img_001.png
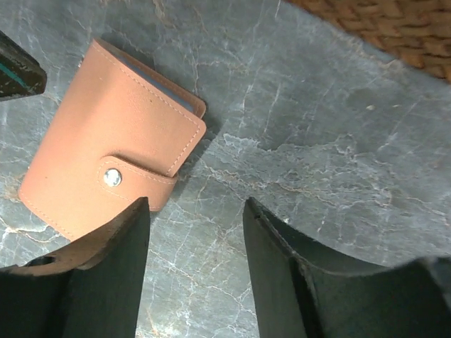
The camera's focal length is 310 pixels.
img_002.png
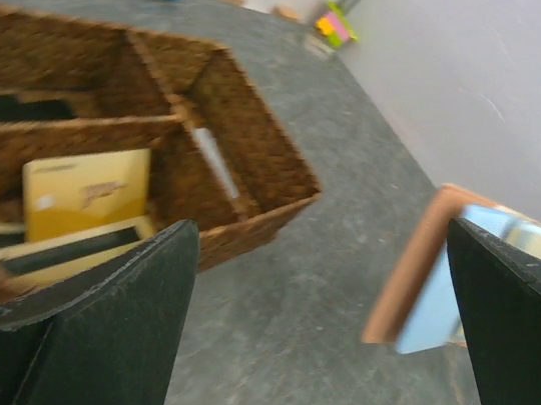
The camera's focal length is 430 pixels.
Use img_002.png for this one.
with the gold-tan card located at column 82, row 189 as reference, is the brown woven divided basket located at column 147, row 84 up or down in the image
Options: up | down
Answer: up
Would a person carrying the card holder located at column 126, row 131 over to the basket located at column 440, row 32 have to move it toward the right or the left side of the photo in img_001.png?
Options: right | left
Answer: right
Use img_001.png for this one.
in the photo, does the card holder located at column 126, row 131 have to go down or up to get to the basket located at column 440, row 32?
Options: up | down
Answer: up
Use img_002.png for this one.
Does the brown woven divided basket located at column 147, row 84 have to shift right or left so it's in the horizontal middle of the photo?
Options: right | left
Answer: right
